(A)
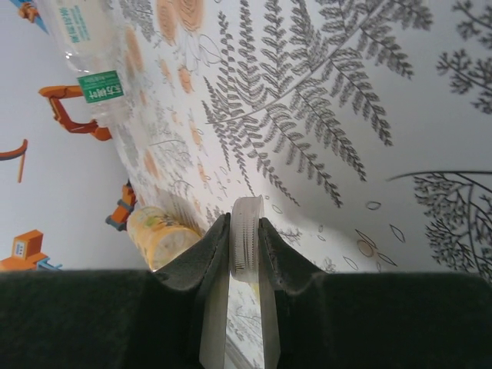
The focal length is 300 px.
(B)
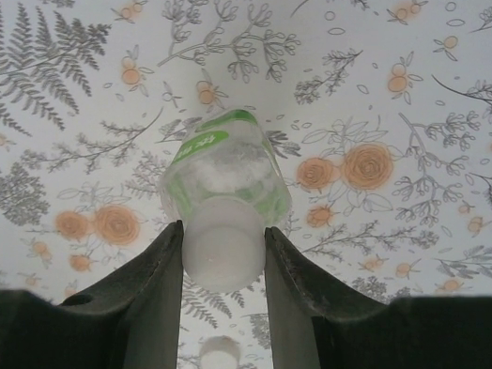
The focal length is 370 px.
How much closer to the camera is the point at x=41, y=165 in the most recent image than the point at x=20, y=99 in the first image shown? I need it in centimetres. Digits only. 38.9
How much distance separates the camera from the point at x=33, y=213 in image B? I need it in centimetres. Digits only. 31.7
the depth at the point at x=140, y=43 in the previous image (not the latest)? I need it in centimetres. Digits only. 26.4
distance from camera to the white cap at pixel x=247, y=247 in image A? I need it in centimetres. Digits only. 13.2
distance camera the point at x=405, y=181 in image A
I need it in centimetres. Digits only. 9.3
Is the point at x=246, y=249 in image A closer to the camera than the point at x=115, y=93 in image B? yes
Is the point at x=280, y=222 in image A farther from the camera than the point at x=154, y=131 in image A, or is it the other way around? point at x=154, y=131 in image A
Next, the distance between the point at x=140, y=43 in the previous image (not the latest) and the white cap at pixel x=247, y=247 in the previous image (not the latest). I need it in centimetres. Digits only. 22.2
